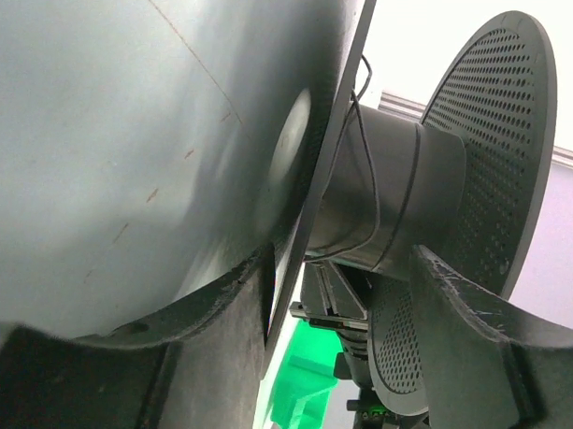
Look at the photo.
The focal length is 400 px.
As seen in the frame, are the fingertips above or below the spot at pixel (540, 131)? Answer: below
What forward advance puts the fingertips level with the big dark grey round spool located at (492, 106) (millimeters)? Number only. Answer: 62
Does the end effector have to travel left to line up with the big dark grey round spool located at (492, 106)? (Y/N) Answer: N
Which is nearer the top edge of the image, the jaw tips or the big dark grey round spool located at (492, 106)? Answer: the big dark grey round spool located at (492, 106)
